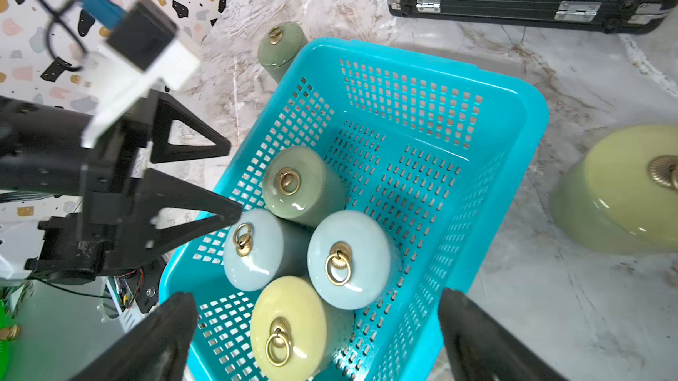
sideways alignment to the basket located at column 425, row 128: Right by 12.7 centimeters.
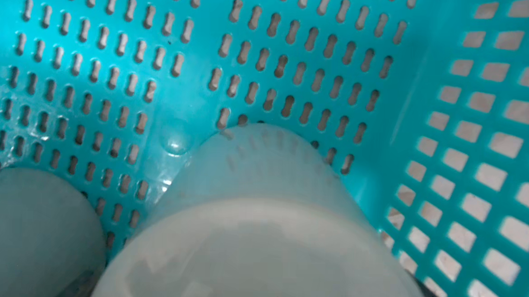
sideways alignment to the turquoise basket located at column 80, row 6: Left by 7.6 centimeters.
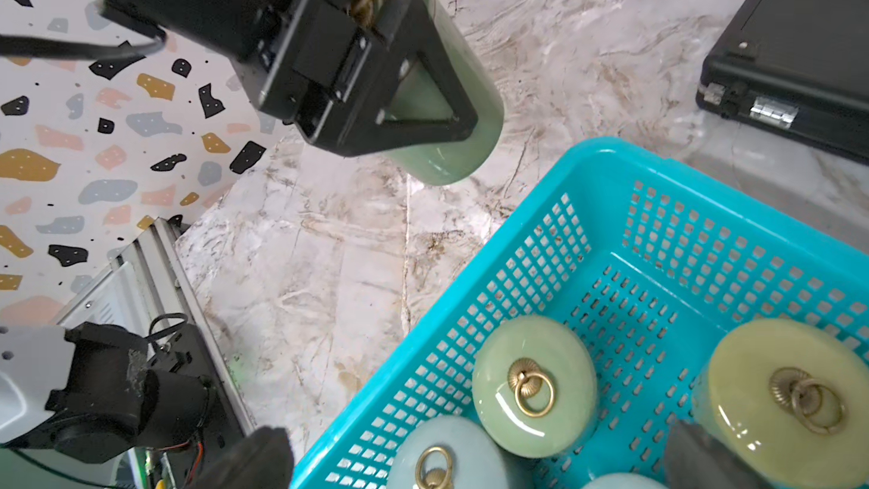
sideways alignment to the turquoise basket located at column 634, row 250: Right by 12.9 centimeters.
